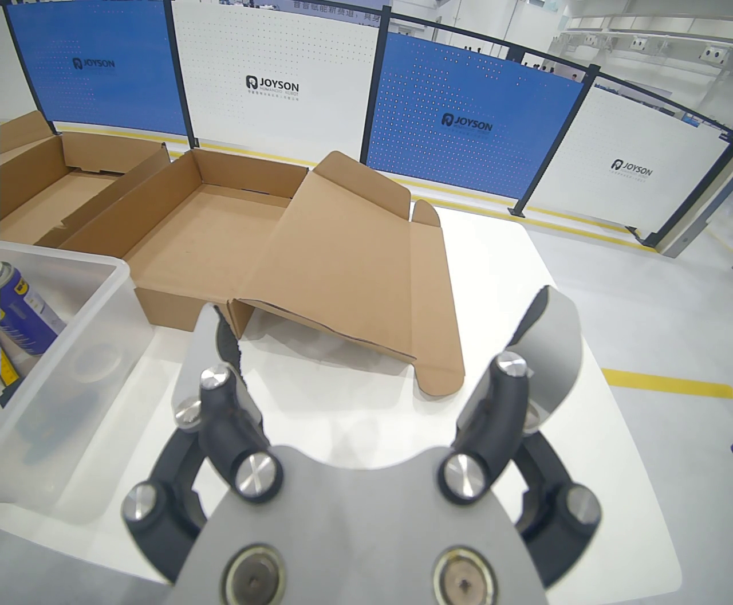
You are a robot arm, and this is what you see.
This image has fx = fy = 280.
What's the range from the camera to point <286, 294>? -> About 28.5 cm
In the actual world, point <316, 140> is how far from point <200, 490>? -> About 254.4 cm
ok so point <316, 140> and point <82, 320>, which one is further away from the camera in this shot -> Point <316, 140>
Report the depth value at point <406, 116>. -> About 210.2 cm
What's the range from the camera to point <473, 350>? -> About 35.0 cm
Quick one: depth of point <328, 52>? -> About 185.2 cm
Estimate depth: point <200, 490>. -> About 21.0 cm
